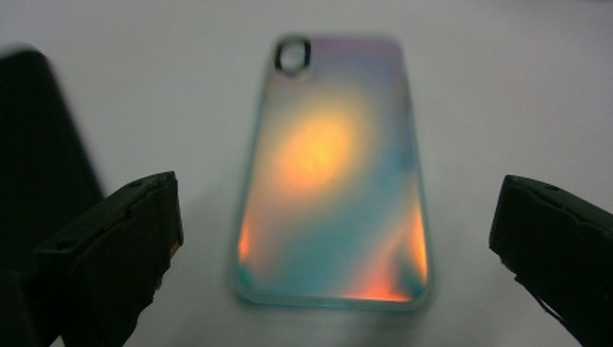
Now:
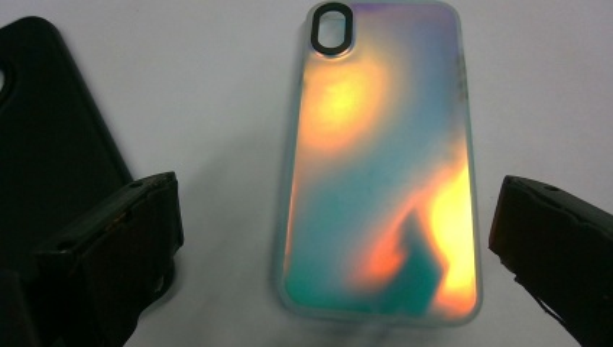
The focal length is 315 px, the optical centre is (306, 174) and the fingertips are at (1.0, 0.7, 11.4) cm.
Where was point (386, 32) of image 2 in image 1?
[340, 61]
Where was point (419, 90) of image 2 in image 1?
[369, 107]
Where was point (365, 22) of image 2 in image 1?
[322, 53]
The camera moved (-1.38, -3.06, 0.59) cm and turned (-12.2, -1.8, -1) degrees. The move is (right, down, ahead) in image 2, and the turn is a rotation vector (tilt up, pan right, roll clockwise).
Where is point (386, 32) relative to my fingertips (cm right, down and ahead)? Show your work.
Match in image 1: (340, 61)
Lens distortion: small
Without the rotation = (340, 61) rotated by (12.2, 1.8, 1) degrees = (357, -22)
Disparity in y = -22 - 32 = -54 px
Pixels from centre = -22 - 174 = -196 px
Depth = (focal length * move down - pixels from centre * move ahead) / disparity = (315 * (-3.06) - (-196) * 0.59) / (-54) = (-963.9 - (-115.64)) / (-54) = -848.26 / (-54) = 15.7 cm
Right of the camera = (x - centre x) * depth / focal length = (386 - 306) * 15.7 / 315 = 4.0 cm
Down from the camera = (y - centre y) * depth / focal length = (32 - 174) * 15.7 / 315 = -7.1 cm
From the fingertips = (right, down, depth) - fingertips = (4.0, -7.1, 15.7) - (1.0, 0.7, 11.4) = (3.0, -7.8, 4.3) cm
Between the fingers? no
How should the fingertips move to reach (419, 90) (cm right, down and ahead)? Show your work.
Match in image 1: (369, 107)
Lens distortion: small
Without the rotation = (369, 107) rotated by (12.2, 1.8, 1) degrees = (386, 33)
Disparity in y = 33 - 90 = -57 px
Pixels from centre = 33 - 174 = -141 px
Depth = (focal length * move down - pixels from centre * move ahead) / disparity = (315 * (-3.06) - (-141) * 0.59) / (-57) = (-963.9 - (-83.19)) / (-57) = -880.71 / (-57) = 15.5 cm
Right of the camera = (x - centre x) * depth / focal length = (419 - 306) * 15.5 / 315 = 5.6 cm
Down from the camera = (y - centre y) * depth / focal length = (90 - 174) * 15.5 / 315 = -4.1 cm
From the fingertips = (right, down, depth) - fingertips = (5.6, -4.1, 15.5) - (1.0, 0.7, 11.4) = (4.6, -4.8, 4.1) cm
Between the fingers? no
